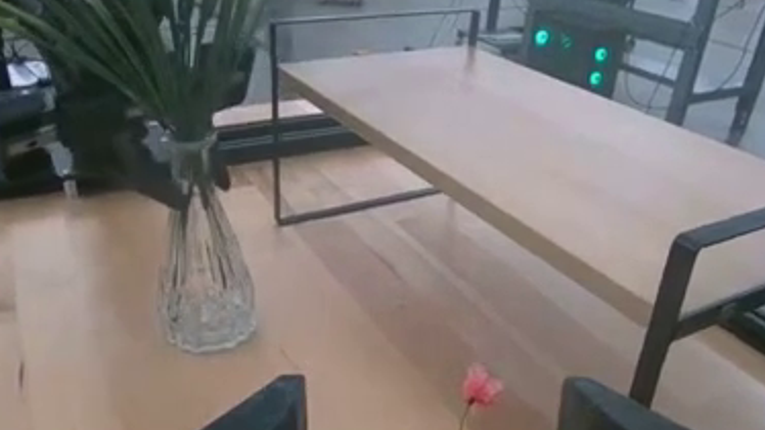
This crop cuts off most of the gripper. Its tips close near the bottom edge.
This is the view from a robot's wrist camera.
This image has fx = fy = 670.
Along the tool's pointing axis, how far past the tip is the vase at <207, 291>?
Approx. 329 mm.

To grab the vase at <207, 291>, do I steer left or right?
Left.

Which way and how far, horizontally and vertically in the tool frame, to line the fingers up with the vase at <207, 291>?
126 mm left and 98 mm down.

